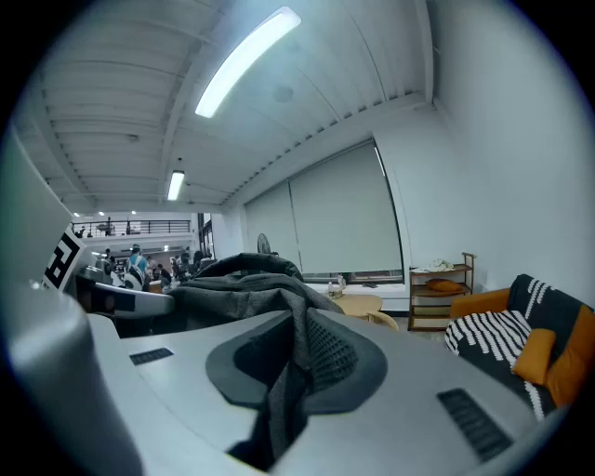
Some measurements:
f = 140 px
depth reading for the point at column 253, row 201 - 4.12 m
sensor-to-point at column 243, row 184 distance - 3.87 m
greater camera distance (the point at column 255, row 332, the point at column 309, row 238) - the point at column 309, row 238
